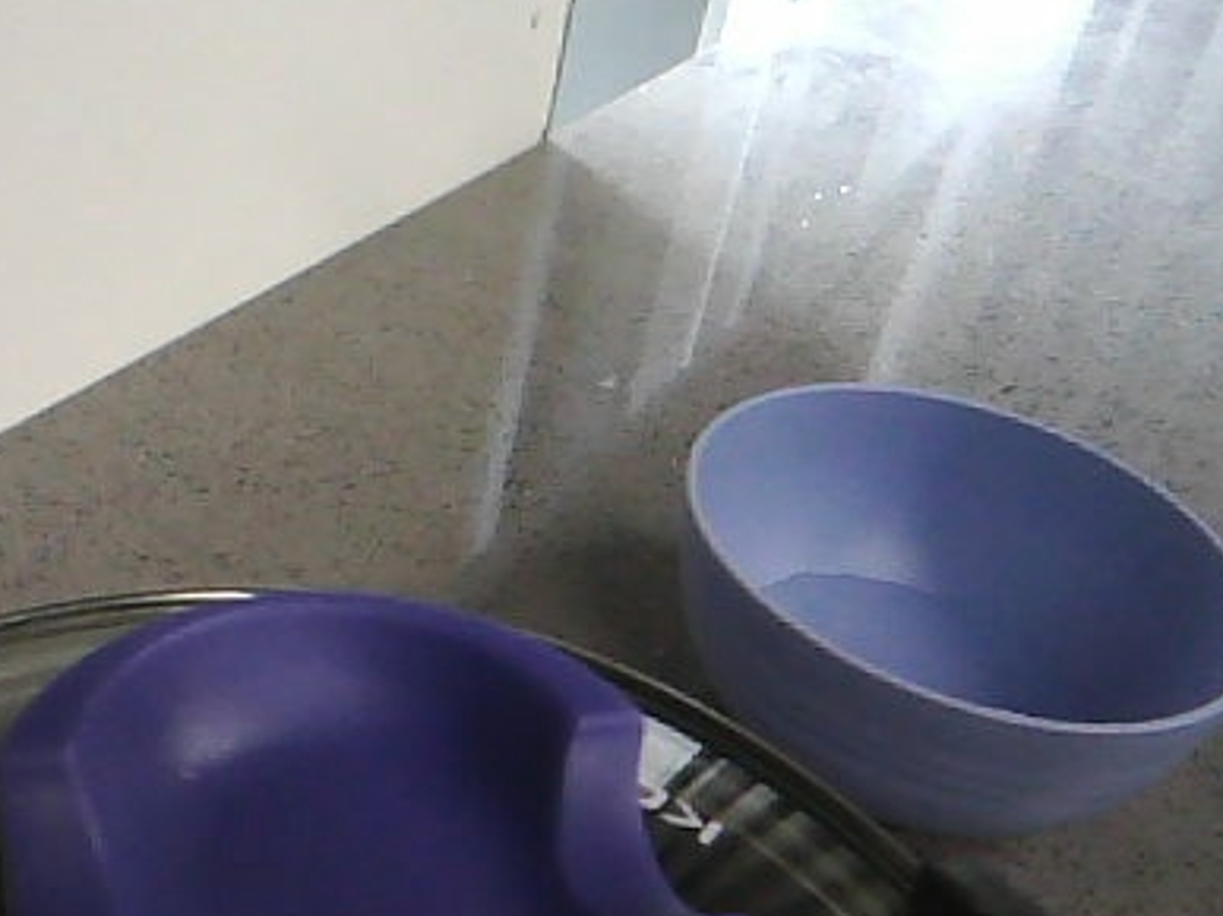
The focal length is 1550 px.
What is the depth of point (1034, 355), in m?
0.650
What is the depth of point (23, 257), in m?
0.463
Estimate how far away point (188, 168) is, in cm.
51.5
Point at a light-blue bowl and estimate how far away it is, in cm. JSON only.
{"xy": [952, 608], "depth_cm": 47.4}
